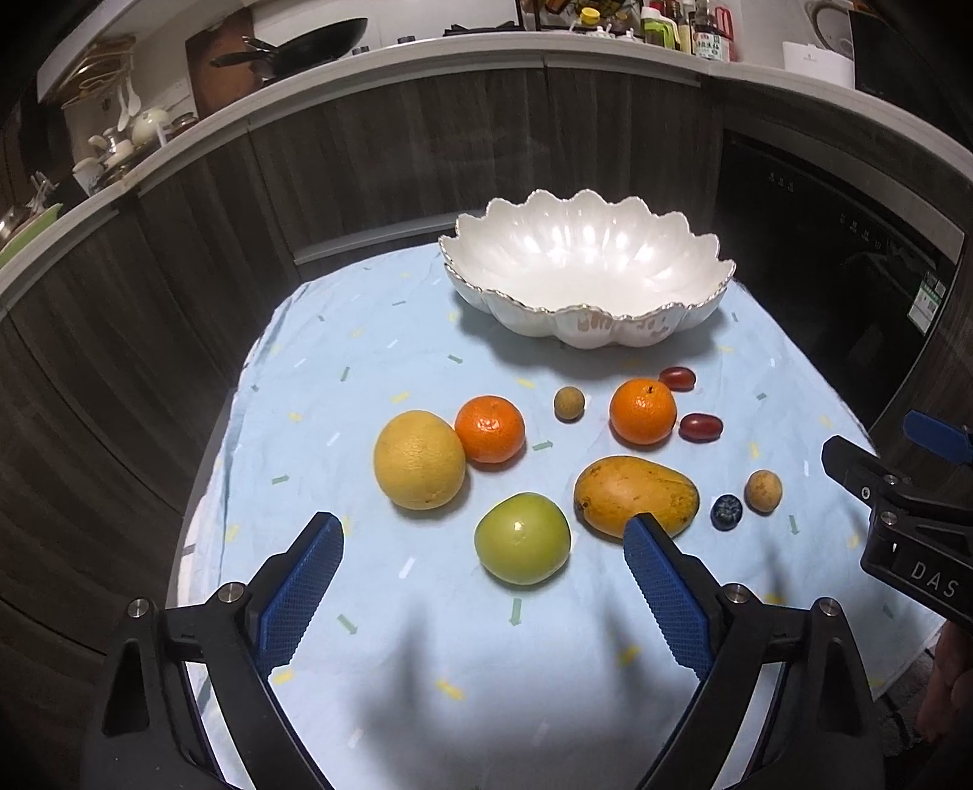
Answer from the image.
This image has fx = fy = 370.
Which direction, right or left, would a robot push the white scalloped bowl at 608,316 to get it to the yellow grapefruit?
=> Left
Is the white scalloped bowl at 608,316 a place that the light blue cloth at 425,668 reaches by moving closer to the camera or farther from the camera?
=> Farther
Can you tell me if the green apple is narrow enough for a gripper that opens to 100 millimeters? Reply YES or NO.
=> YES
